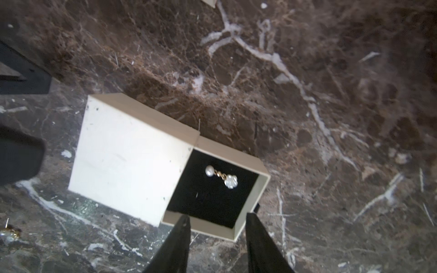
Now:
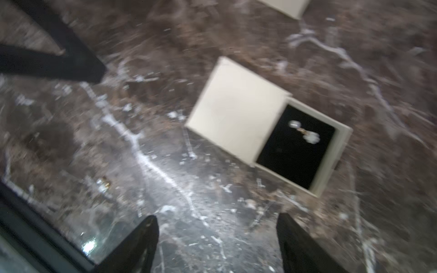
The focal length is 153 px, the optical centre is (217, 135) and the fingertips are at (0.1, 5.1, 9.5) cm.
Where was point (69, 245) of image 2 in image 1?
out of view
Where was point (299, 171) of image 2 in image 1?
[221, 212]
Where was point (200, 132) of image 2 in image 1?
[88, 196]
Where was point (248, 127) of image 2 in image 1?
[148, 189]
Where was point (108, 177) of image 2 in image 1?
[14, 225]
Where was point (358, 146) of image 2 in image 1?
[288, 174]
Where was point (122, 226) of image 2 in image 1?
[52, 264]
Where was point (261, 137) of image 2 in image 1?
[167, 198]
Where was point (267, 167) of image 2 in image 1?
[183, 215]
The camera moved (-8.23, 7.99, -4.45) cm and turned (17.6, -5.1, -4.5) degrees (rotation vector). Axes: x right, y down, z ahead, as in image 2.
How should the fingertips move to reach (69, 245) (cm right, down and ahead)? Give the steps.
Same point in image 1: out of view, so can't triangulate
Depth by eye ≈ 21.2 cm
Right of the camera ≈ -20.6 cm
Down from the camera ≈ 14.3 cm
From the fingertips = (right, down, depth) - fingertips = (-20.6, 14.3, 21.2) - (0.1, 5.1, 9.5) = (-20.7, 9.2, 11.7) cm
Is that point where the fingertips would close? no
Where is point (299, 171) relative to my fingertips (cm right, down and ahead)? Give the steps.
Same point in image 1: (221, 212)
Lens distortion: small
Without the rotation = (221, 212) rotated by (-17.6, 5.1, 4.5) degrees = (228, 286)
Parallax in y = 286 - 171 = 115 px
Pixels from centre = 286 - 135 = 151 px
Depth = (focal length · move down - pixels from centre · move ahead) / parallax = (153 · 7.99 - 151 · (-4.45)) / 115 = (1222.47 - (-671.95)) / 115 = 1894.42 / 115 = 16.5 cm
Right of the camera ≈ 8.9 cm
Down from the camera ≈ 3.6 cm
From the fingertips = (right, down, depth) - fingertips = (8.9, 3.6, 16.5) - (0.1, 5.1, 9.5) = (8.8, -1.5, 7.0) cm
Is that point where the fingertips would close? no
